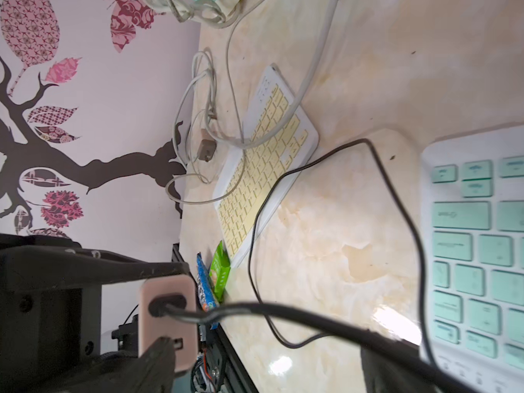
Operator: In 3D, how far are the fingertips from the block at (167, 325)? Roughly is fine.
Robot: 2 inches
